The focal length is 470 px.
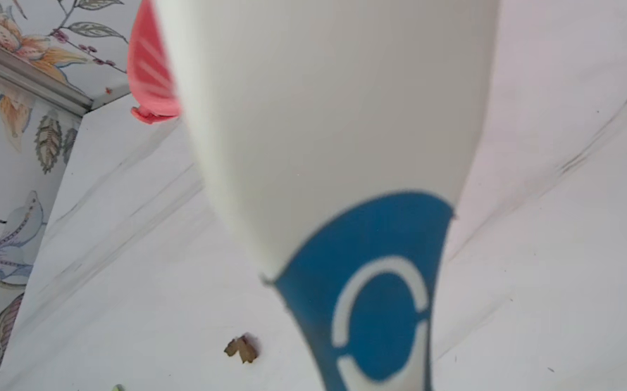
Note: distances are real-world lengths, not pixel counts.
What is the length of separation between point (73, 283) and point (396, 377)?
0.69m

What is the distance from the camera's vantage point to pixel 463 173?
0.191 ft

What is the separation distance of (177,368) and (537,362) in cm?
34.8

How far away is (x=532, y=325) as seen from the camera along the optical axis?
0.30m

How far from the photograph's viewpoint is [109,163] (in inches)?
29.16

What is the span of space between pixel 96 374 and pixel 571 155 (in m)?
0.54

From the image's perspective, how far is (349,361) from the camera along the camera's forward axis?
61 millimetres

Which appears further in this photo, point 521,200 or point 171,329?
point 171,329

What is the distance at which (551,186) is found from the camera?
0.32 metres

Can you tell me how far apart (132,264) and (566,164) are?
1.635 feet

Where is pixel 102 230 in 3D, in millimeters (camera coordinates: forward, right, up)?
(682, -271, -41)

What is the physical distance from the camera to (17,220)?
809mm

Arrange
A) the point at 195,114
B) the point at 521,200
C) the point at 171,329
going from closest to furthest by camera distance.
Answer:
the point at 195,114, the point at 521,200, the point at 171,329

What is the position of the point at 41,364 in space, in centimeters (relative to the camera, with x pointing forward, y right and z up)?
(64.9, -32.4, -19.2)

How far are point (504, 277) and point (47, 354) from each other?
577 millimetres

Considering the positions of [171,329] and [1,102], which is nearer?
[171,329]

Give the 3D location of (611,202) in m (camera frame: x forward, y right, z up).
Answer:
(0.290, 0.200, -0.005)

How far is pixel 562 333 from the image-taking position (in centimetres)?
28.5

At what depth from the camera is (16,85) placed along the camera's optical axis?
32.57 inches

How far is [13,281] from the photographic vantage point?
0.80 metres

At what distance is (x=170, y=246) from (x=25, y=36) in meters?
0.42

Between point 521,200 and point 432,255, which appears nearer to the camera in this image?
point 432,255

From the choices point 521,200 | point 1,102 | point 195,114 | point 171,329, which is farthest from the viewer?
point 1,102
